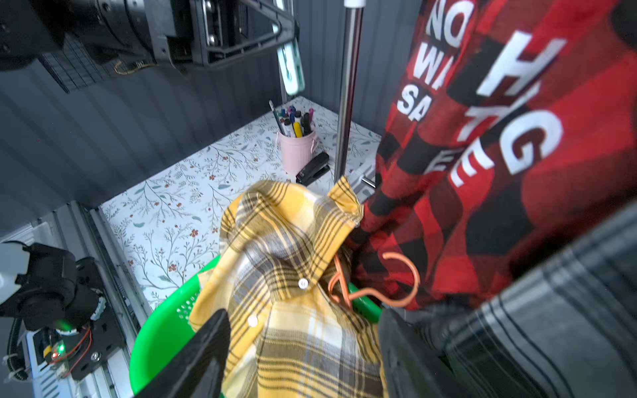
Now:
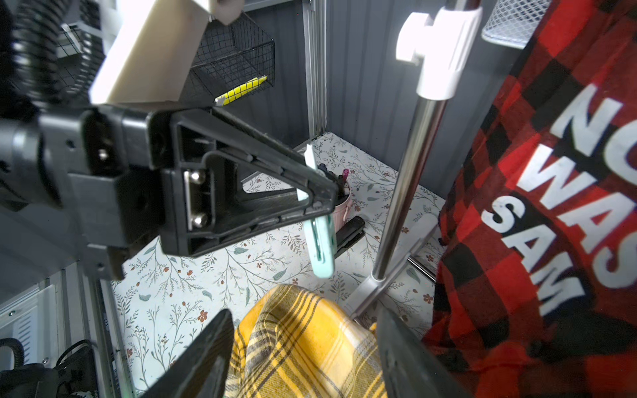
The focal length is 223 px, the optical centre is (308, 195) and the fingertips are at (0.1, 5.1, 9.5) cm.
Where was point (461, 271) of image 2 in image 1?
[388, 151]
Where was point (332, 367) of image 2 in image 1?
[299, 220]
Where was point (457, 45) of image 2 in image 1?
out of view
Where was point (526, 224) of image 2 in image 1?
[419, 100]
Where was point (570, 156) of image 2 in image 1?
[434, 44]
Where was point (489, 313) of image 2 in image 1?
[402, 168]
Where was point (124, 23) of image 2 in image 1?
out of view
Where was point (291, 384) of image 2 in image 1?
[269, 220]
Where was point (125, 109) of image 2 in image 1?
out of view
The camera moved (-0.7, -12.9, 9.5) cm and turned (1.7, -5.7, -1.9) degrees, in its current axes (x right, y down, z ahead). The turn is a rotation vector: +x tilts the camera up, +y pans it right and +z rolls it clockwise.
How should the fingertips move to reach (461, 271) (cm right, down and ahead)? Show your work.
In image 1: (388, 151)
Lens distortion: small, but non-square pixels can throw off triangulation
Estimated depth ≈ 24.7 cm
Right of the camera ≈ 17.0 cm
Down from the camera ≈ 7.9 cm
Offset = (right, down, depth) − fingertips = (17.0, 7.9, 24.7) − (0.1, 5.1, 9.5) = (16.9, 2.8, 15.2) cm
Between the fingers? no
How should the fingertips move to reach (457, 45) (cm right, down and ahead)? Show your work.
In image 1: out of view, so can't triangulate
Estimated depth ≈ 14.2 cm
Right of the camera ≈ 9.5 cm
Down from the camera ≈ -8.9 cm
Offset = (right, down, depth) − fingertips = (9.5, -8.9, 14.2) − (0.1, 5.1, 9.5) = (9.4, -14.0, 4.7) cm
Between the fingers? no
